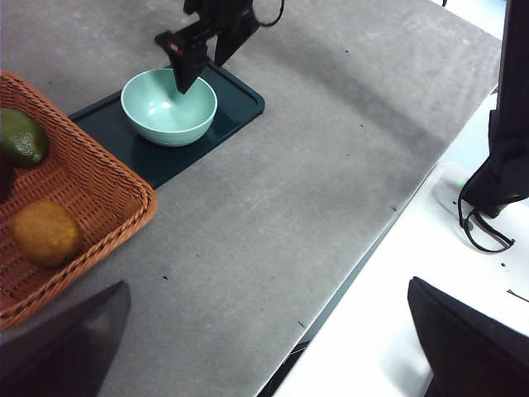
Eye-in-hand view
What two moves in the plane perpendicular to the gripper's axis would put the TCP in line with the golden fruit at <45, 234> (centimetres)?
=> left: 21.7, then down: 8.8
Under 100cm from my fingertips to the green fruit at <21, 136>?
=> yes
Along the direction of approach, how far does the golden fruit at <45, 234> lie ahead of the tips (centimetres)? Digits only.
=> 22.2
